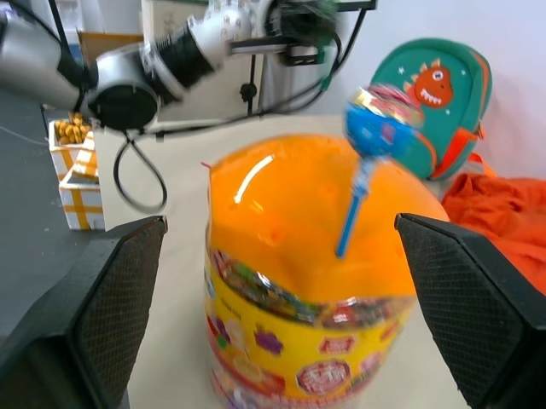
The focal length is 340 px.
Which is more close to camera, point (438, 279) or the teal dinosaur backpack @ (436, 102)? point (438, 279)
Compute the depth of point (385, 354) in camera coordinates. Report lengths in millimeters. approx. 212 millimeters
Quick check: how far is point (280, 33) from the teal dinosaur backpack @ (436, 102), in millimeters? approx. 522 millimeters
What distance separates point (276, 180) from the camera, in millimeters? approx. 186 millimeters
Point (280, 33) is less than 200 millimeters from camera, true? no
